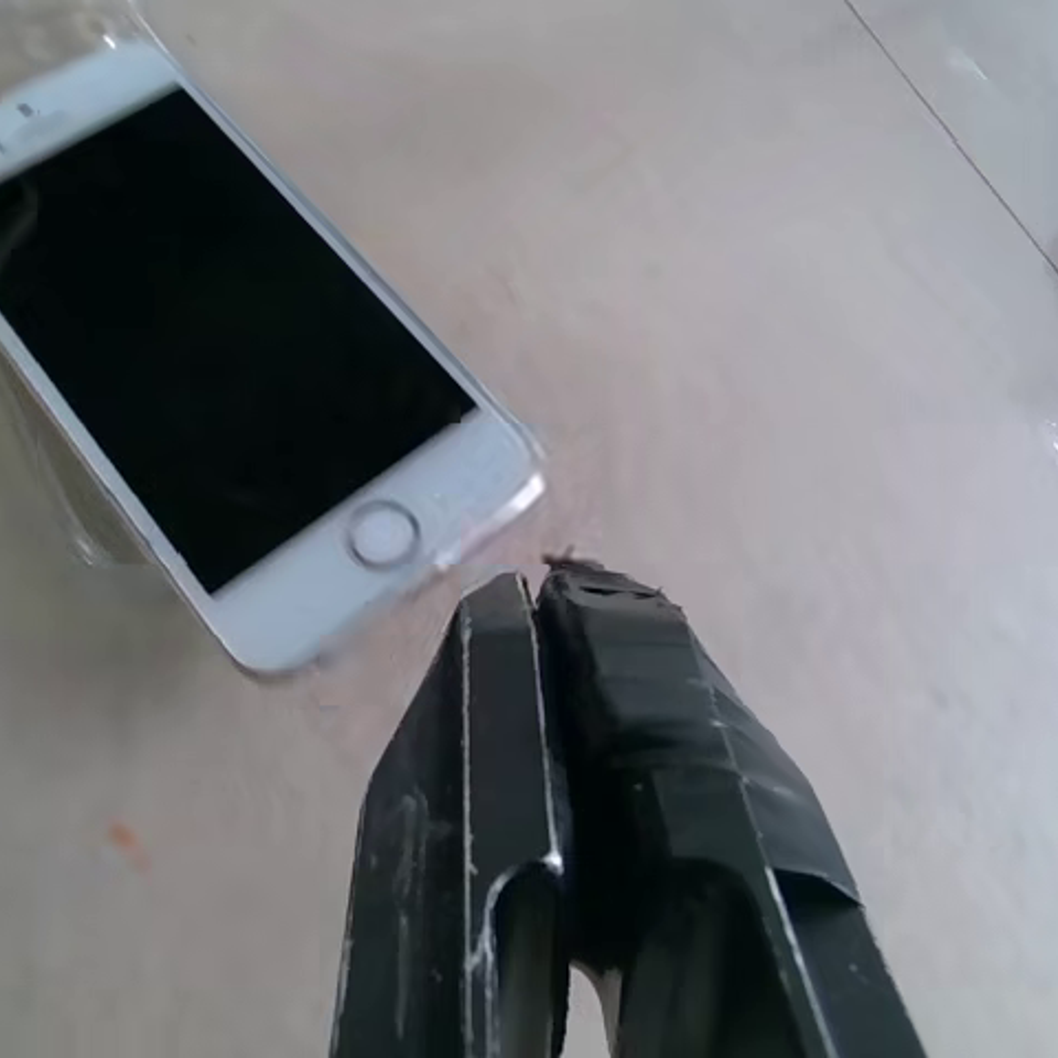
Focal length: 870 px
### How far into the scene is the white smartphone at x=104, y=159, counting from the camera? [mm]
163 mm

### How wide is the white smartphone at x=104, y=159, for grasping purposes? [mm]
60 mm

